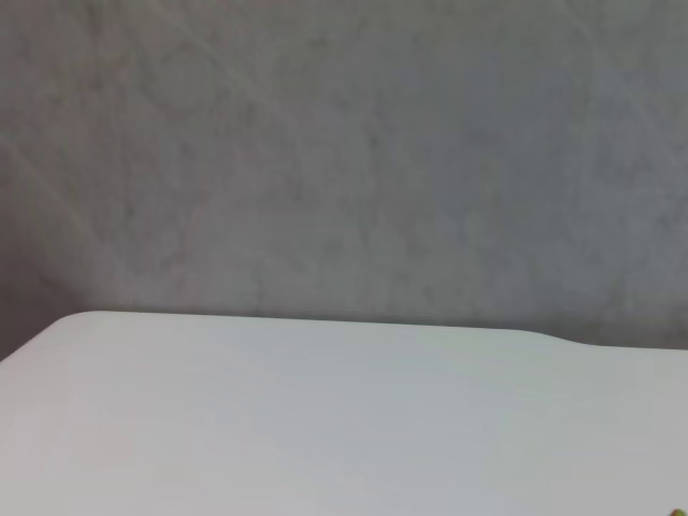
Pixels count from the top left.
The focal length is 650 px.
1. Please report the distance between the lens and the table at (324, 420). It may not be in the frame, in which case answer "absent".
Approximately 39.9 centimeters.
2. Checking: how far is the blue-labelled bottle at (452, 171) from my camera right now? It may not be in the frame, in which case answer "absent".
absent
